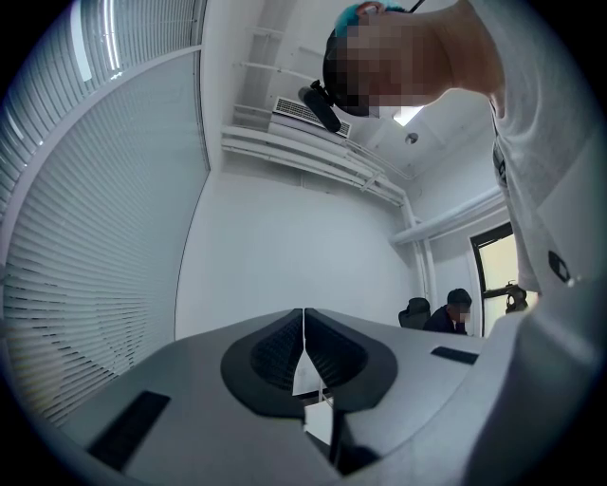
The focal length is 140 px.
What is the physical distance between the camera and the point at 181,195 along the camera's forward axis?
799 millimetres

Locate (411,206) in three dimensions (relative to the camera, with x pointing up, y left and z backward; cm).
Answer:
(62.1, -187.7, -210.2)

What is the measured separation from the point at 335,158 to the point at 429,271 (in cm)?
209.7

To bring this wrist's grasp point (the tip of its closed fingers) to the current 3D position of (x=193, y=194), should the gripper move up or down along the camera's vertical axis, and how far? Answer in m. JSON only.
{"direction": "up", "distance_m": 0.453}

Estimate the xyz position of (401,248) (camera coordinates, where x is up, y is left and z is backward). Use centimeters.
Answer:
(-11.0, -178.8, -229.5)

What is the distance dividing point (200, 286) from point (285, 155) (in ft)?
5.255

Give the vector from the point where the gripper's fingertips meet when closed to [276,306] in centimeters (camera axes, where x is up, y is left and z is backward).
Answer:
(-55.1, 25.8, -116.1)

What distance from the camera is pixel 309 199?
185.3cm

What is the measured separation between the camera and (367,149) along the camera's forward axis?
5.721 ft

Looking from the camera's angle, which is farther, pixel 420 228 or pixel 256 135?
pixel 420 228

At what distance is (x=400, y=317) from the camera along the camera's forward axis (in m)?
1.148

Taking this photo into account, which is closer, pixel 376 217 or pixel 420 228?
pixel 420 228

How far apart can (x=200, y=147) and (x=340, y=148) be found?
1.440 metres

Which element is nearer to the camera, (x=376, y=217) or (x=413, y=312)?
(x=413, y=312)

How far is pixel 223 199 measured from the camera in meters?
1.421

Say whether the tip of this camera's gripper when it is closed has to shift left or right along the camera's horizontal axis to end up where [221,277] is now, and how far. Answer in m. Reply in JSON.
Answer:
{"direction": "left", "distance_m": 0.741}

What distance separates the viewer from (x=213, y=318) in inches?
40.19

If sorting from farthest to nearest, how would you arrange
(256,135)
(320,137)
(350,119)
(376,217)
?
(376,217)
(350,119)
(320,137)
(256,135)

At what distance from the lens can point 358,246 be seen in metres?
1.896

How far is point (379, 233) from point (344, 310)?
138.6cm

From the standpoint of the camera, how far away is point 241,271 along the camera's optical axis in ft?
4.126

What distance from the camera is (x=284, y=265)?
1.437 m

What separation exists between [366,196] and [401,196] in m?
0.605

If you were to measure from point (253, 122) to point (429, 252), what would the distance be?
10.001 feet

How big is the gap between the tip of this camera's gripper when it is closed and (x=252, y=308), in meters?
1.292

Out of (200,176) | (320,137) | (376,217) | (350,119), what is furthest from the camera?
(376,217)

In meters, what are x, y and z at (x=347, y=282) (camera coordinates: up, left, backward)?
(-0.484, -0.536, -1.641)
